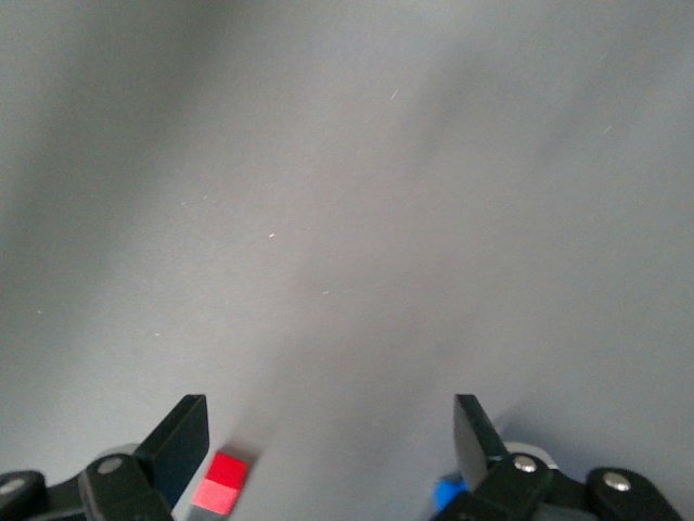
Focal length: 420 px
[request] Is pixel [312, 114] nearer to the camera than the red cube near [223, 481], or the other way round?
[reply] Pixel [312, 114]
[request] Camera distance of pixel [531, 88]? A rough figure will do.
[reply] ~34 cm
[request] in the picture how much farther away pixel [455, 479] is than pixel [166, 90]
A rough figure will do.
[reply] ~11 cm
[request] How far back from the lens is pixel [611, 216]? A rough figure will do.
[reply] ~37 cm
